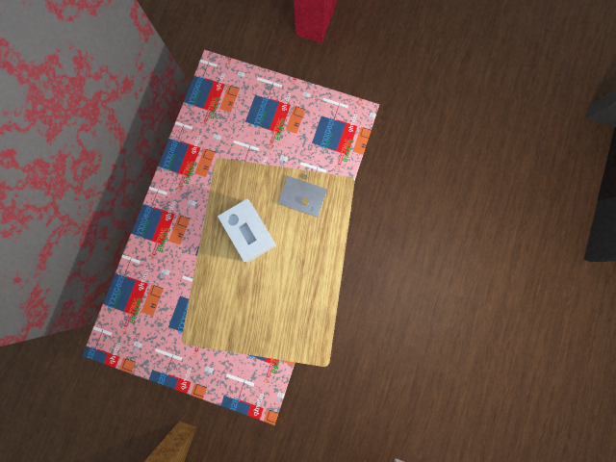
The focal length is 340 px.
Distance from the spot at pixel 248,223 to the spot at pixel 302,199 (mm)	177 mm
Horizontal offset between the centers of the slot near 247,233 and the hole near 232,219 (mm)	56 mm
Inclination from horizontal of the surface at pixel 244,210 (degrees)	0 degrees
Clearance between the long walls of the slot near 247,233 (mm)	26 mm
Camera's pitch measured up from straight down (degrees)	7 degrees
